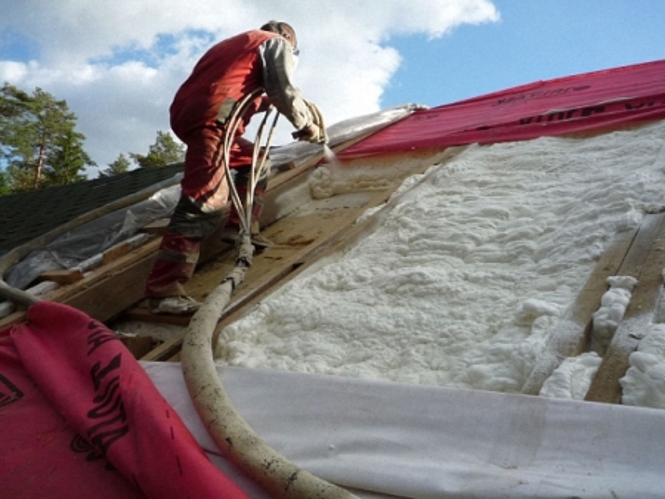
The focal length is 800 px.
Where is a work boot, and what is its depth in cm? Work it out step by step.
Location: (175, 306)
Endpoints: (149, 304), (200, 306)
Apparent size = √((200 − 149)² + (306 − 304)²) = 51 px
Real size ≈ 24.5 cm
Distance from the camera = focal length × real size ÷ apparent size = 800 × 24.5 ÷ 51 = 384.3 cm
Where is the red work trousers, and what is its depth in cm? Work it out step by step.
Location: (201, 207)
Endpoints: (160, 296), (237, 136)
Apparent size = √((237 − 160)² + (296 − 136)²) = 178 px
Real size ≈ 89.6 cm
Distance from the camera = focal length × real size ÷ apparent size = 800 × 89.6 ÷ 178 = 402.7 cm
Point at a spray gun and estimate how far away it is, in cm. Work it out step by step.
Location: (316, 123)
Endpoints: (312, 102), (314, 142)
Apparent size = √((314 − 312)² + (142 − 102)²) = 40 px
Real size ≈ 22.7 cm
Distance from the camera = focal length × real size ÷ apparent size = 800 × 22.7 ÷ 40 = 454.0 cm
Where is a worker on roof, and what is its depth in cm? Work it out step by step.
Location: (207, 145)
Endpoints: (160, 310), (272, 21)
Apparent size = √((272 − 160)² + (310 − 21)²) = 310 px
Real size ≈ 161.4 cm
Distance from the camera = focal length × real size ÷ apparent size = 800 × 161.4 ÷ 310 = 416.5 cm
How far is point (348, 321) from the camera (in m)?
3.36
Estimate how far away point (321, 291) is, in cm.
364.3
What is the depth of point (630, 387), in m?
2.63
